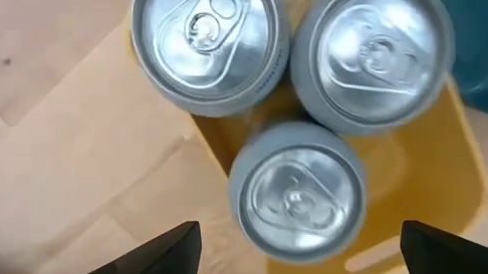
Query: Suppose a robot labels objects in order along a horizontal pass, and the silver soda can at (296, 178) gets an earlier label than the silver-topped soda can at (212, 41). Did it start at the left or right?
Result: Right
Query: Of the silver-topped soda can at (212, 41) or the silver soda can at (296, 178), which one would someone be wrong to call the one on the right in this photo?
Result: The silver-topped soda can
